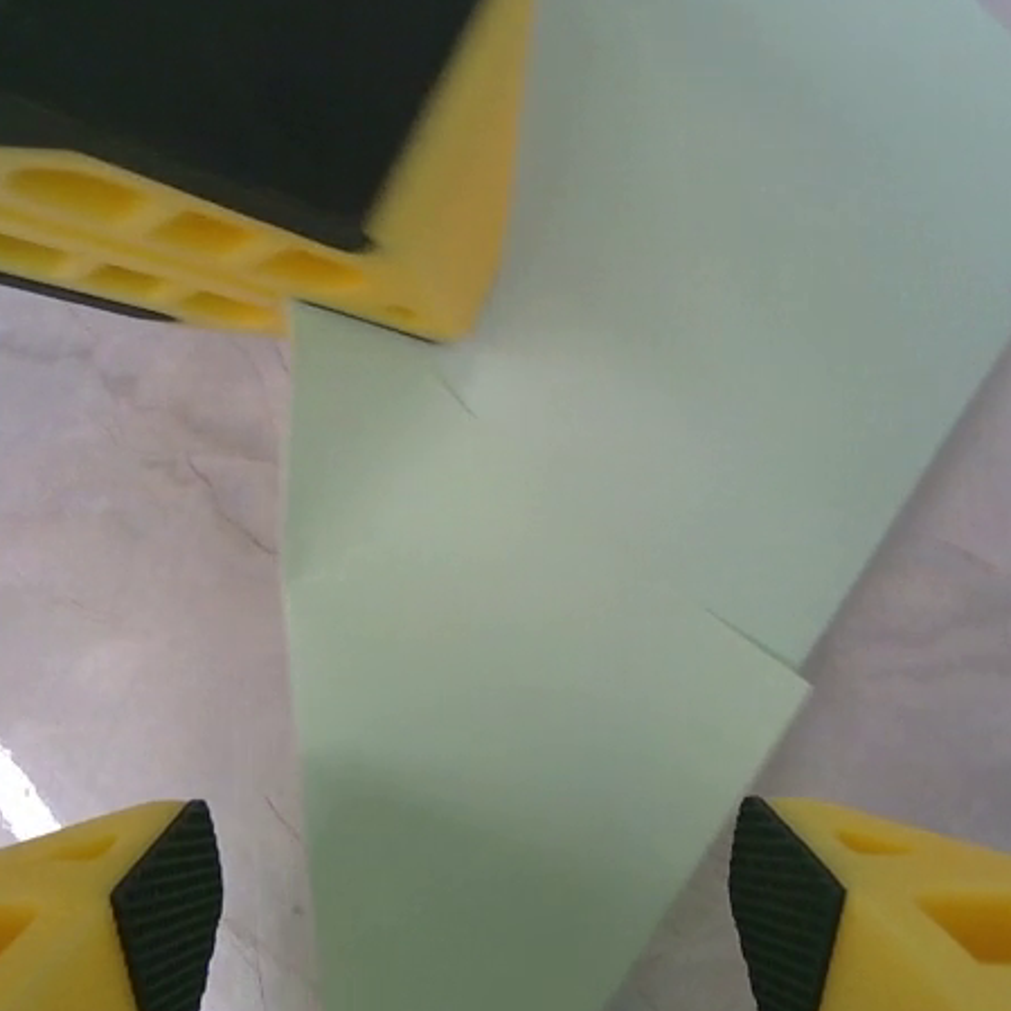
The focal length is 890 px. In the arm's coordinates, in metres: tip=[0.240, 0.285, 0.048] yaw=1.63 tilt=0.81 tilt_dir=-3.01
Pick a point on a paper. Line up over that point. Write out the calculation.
Paper: pixel (802, 194)
Going straight down, the gripper lands at: (491, 841)
Error right in the image ~ 0.055 m
Error up in the image ~ 0.103 m
Image right, in the arm's axes = (cos(yaw), sin(yaw)) = (cos(1.63), sin(1.63)) = (-0.059, 0.998)
Image up, in the arm's axes = (-sin(yaw), cos(yaw)) = (-0.998, -0.059)
Move = error right * image right + error up * image up = 0.055 * (-0.059, 0.998) + 0.103 * (-0.998, -0.059) = (-0.106, 0.049) m
New position = tip + move = (0.240, 0.285) + (-0.106, 0.049) = (0.134, 0.334) m
Distance to move = sqrt((-0.106)**2 + 0.049**2) = 0.117 m
Lined up already (within 0.02 m)? 0.117 >= 0.02, so no
